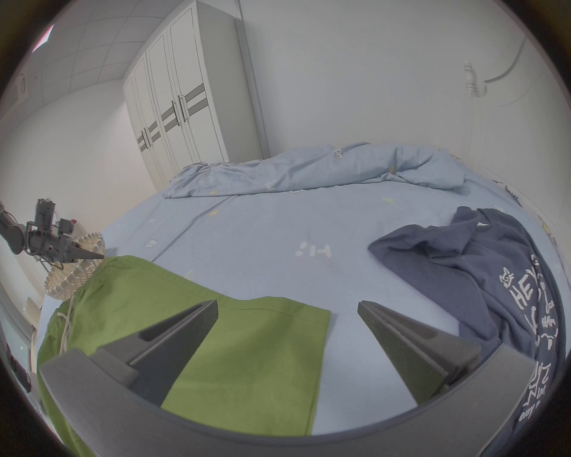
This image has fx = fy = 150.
Operator: Tell me if the spot at pixel 321,226 is nearer to the camera than 16 centimetres.
Robot: no
Operator: Along the viewing direction, how far away is the spot at pixel 246,324, in centimetres?
Robot: 13.3 centimetres
Operator: Need depth of the spot at pixel 161,307 from the camera. I need it in centimetres.
Robot: 15.7 centimetres
Operator: How far from the camera would you say the spot at pixel 296,344 is, in centimetres?
Robot: 11.5 centimetres
Operator: How far apart are the spot at pixel 296,344 and the spot at pixel 365,95 in real space, point to point, in centimetres?
Robot: 143.7 centimetres
Operator: What depth would a depth sensor at the camera report for the spot at pixel 365,95, in centimetres?
Robot: 83.8 centimetres
